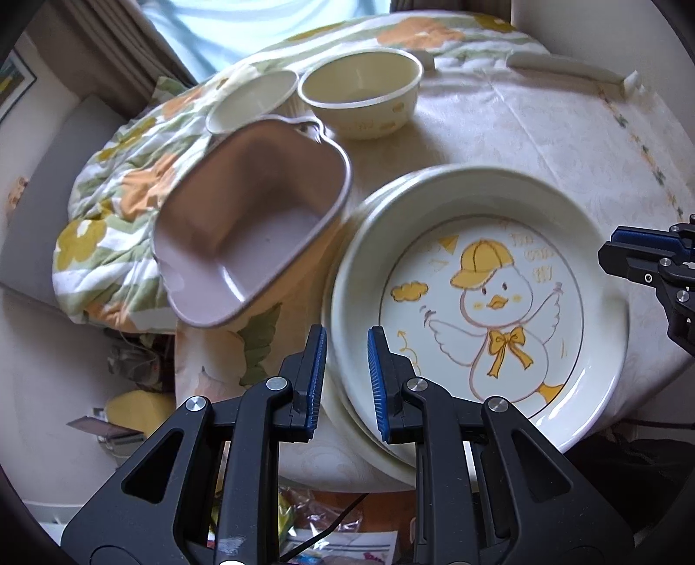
The depth of the spot at (168, 448) is 47 mm.
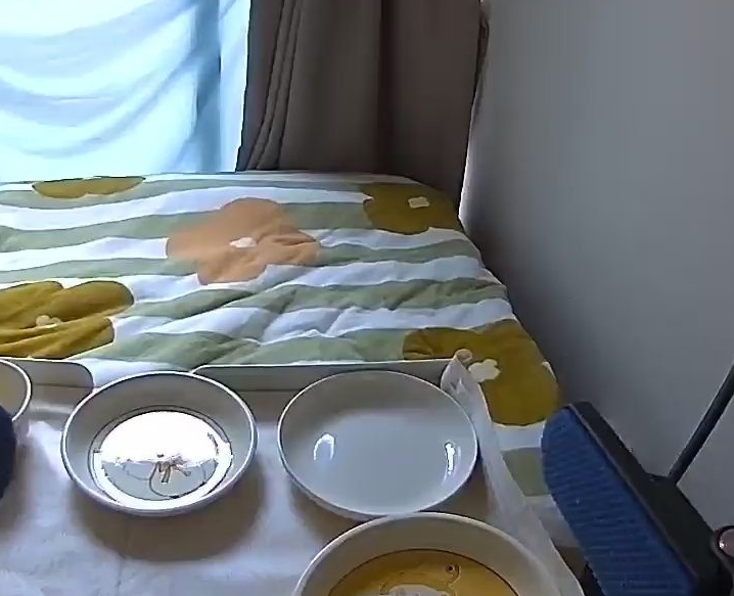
The depth of the spot at (222, 127) is 1612 mm.
